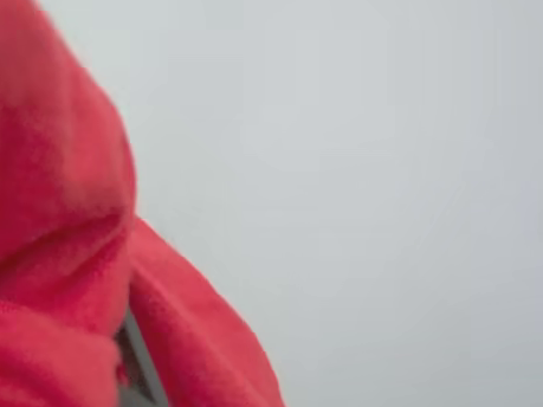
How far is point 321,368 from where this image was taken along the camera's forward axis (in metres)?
0.609

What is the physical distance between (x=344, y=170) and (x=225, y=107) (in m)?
0.121

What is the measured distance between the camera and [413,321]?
22.28 inches

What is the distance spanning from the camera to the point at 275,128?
0.552 metres

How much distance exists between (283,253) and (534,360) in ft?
0.730

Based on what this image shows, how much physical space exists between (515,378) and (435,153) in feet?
0.679

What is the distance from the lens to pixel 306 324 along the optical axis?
599 millimetres

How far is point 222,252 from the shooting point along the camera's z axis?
0.605 meters

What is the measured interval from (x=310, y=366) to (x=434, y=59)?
0.304 meters

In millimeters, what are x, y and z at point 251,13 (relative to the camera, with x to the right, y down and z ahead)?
(-21, -161, 529)

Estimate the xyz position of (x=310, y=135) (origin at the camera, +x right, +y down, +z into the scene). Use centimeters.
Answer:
(2.9, -5.8, 54.5)

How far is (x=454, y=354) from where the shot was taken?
56.4cm

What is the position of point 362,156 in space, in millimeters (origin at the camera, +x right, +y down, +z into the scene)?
(71, -38, 538)

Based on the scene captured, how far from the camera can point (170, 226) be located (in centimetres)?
60.9

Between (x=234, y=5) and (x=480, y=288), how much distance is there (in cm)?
31.5

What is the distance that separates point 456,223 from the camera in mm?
531

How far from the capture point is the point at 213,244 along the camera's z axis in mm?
604

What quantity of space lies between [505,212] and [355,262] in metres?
0.122
